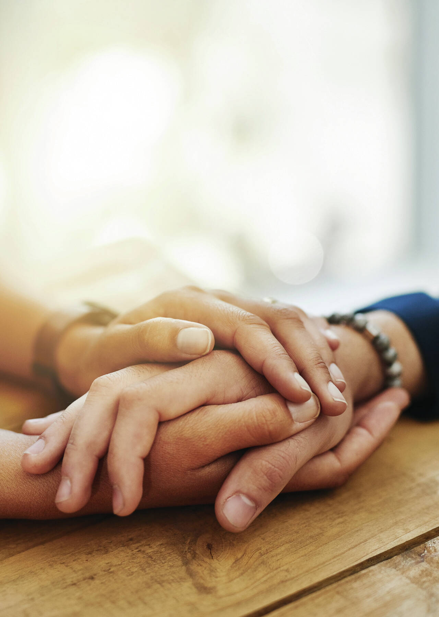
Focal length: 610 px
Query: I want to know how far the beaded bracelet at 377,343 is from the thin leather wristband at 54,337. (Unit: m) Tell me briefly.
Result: approx 0.200 m
